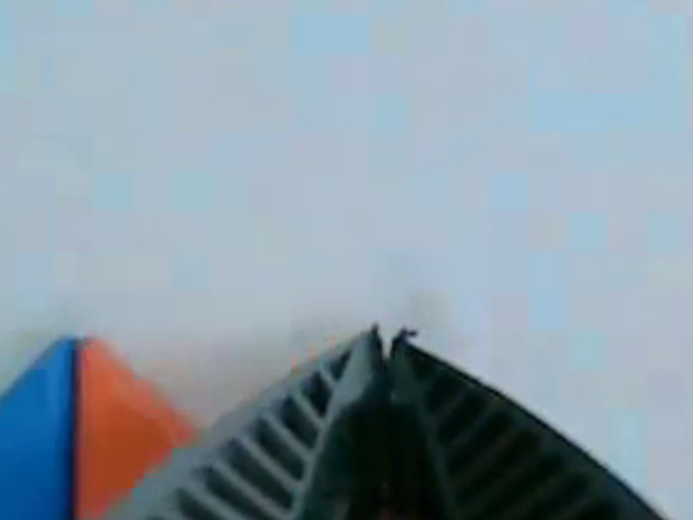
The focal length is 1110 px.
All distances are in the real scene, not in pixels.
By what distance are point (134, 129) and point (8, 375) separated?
30mm

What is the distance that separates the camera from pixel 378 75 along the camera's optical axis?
0.128 m

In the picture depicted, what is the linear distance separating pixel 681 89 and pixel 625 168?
0.012 metres

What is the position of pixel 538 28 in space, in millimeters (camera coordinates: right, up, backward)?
(22, 27, -127)

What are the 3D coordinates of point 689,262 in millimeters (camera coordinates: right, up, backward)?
(38, 0, -123)

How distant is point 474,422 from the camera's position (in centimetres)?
11.0

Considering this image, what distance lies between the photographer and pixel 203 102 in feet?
0.422

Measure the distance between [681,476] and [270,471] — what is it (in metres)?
0.046

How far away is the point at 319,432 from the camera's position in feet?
0.361

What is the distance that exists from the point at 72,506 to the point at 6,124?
0.043 meters

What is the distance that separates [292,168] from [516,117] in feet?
0.087

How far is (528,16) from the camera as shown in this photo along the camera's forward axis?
0.418ft

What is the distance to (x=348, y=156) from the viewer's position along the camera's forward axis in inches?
4.99

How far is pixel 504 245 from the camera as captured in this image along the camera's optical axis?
0.125m

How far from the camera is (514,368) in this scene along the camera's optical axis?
12.3 centimetres

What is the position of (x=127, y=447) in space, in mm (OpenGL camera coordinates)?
(-22, -19, -118)

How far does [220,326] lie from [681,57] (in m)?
0.061

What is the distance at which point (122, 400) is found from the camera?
0.119m
